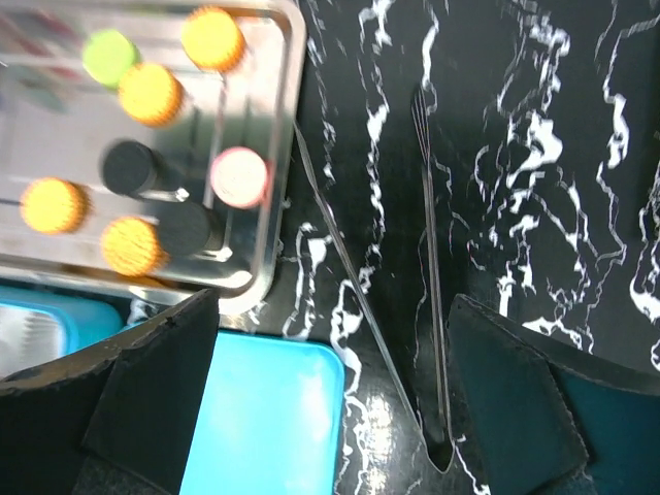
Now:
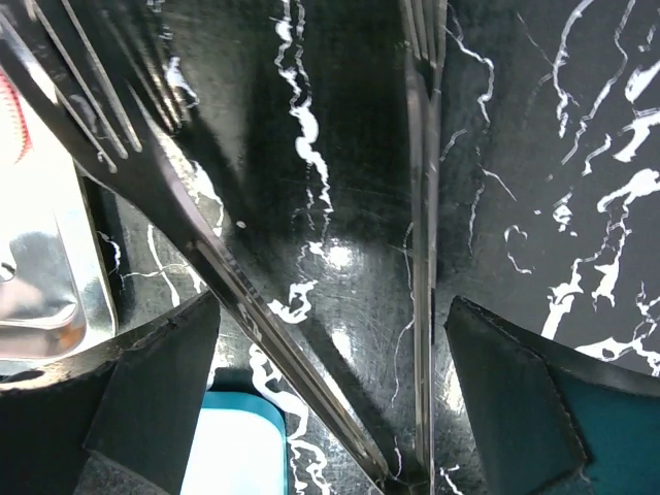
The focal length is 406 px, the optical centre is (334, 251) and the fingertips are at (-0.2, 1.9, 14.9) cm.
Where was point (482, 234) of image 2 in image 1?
[455, 244]
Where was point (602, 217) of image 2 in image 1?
[513, 238]
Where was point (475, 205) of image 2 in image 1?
[451, 229]
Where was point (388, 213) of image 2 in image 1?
[410, 232]
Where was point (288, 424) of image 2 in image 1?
[346, 378]
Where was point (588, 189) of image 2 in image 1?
[502, 224]
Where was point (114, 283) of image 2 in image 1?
[277, 264]
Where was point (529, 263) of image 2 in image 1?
[482, 262]
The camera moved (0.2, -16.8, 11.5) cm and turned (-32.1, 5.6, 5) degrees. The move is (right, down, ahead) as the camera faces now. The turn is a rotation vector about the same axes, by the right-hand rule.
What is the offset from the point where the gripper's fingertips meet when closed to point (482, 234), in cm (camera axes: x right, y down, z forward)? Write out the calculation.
Same point in image 1: (455, 244)
Lens distortion: small
Corrected for the turn = (455, 244) rotated by (32.1, -5.6, -5) degrees = (419, -21)
Shift in y = -21 − 234 = -255 px
Pixels from centre = -21 − 251 = -272 px
Depth = (focal length × move down − pixels from centre × move ahead) ÷ shift = (406 × (-16.8) − (-272) × 11.5) ÷ (-255) = (-6820.8 − (-3128)) ÷ (-255) = -3692.8 ÷ (-255) = 14.5 cm
Right of the camera = (x − centre x) × depth ÷ focal length = (482 − 334) × 14.5 ÷ 406 = 5.3 cm
Down from the camera = (y − centre y) × depth ÷ focal length = (234 − 251) × 14.5 ÷ 406 = -0.6 cm
Offset = (right, down, depth) − fingertips = (5.3, -0.6, 14.5) − (-0.2, 1.9, 14.9) = (5.5, -2.5, -0.4) cm
Between the fingers? no
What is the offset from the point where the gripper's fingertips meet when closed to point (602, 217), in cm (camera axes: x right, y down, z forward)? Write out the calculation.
Same point in image 1: (513, 238)
Lens distortion: small
Corrected for the turn = (513, 238) rotated by (32.1, -5.6, -5) degrees = (485, -34)
Shift in y = -34 − 217 = -251 px
Pixels from centre = -34 − 251 = -285 px
Depth = (focal length × move down − pixels from centre × move ahead) ÷ shift = (406 × (-16.8) − (-285) × 11.5) ÷ (-251) = (-6820.8 − (-3277.5)) ÷ (-251) = -3543.3 ÷ (-251) = 14.1 cm
Right of the camera ≈ 9.5 cm
Down from the camera ≈ -1.2 cm
Offset = (right, down, depth) − fingertips = (9.5, -1.2, 14.1) − (-0.2, 1.9, 14.9) = (9.7, -3.1, -0.8) cm
Between the fingers? no
